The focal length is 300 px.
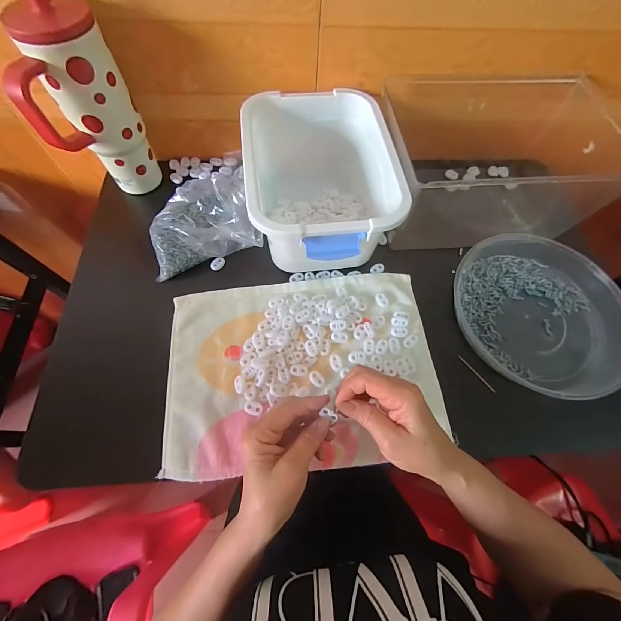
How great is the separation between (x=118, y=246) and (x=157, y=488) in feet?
3.21

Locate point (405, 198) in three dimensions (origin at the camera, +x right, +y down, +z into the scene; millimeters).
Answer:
(110, -131, 349)

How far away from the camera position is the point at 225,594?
0.872ft

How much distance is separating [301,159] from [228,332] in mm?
310

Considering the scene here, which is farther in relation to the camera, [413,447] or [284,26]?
[284,26]

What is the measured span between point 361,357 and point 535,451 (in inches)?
41.45

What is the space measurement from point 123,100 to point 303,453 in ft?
1.57

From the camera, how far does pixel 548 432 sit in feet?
3.34

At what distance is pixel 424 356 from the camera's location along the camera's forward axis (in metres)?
0.39

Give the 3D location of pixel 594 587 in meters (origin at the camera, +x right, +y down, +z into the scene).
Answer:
(0.258, 0.251, 0.271)

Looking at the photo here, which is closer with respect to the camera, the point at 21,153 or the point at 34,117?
the point at 34,117

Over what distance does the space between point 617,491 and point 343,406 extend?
1197 mm

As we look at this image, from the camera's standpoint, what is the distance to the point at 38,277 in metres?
0.70

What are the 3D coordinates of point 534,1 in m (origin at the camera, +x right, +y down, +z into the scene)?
(0.276, -0.381, 0.369)

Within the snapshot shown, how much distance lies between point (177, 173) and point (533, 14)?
54.9cm

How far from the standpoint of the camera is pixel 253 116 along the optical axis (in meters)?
0.41

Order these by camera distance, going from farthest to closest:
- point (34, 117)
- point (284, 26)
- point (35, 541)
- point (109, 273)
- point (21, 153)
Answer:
point (35, 541), point (21, 153), point (109, 273), point (284, 26), point (34, 117)

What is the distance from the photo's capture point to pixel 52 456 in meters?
0.36

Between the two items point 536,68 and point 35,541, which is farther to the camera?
point 35,541

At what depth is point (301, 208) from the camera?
0.47 meters

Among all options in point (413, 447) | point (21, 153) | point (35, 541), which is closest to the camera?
point (413, 447)

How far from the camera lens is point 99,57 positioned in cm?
34.2

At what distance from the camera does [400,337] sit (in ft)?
1.30
